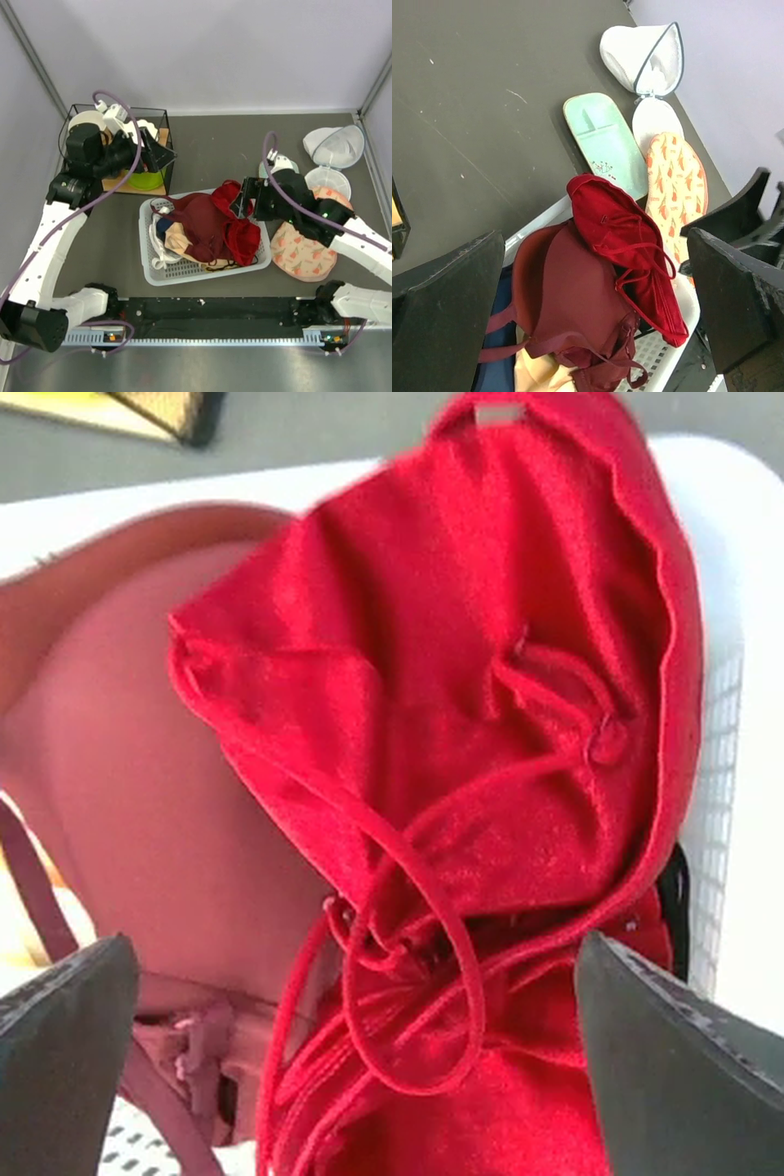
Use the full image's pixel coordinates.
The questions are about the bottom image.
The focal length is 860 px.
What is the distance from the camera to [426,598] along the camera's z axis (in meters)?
0.221

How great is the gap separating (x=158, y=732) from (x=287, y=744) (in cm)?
5.2

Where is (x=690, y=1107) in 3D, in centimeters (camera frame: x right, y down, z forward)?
(3.5, 3.8, 9.8)

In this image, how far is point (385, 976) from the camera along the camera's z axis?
0.206 m

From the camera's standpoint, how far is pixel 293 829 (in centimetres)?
20.3

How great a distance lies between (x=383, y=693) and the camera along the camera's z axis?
21.2cm

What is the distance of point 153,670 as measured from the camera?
0.234 meters

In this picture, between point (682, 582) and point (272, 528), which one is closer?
point (682, 582)

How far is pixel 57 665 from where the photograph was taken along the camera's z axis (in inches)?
10.25

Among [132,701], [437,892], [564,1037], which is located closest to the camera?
[437,892]

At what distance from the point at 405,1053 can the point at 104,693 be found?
128mm

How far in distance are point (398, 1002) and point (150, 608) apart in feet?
0.418

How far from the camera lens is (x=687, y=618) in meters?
0.196

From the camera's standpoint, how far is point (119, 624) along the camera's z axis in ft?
0.798

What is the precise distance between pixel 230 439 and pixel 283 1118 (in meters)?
0.317

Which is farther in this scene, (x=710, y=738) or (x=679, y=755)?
(x=710, y=738)

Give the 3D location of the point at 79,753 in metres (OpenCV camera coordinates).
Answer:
(-0.090, -0.009, 0.244)
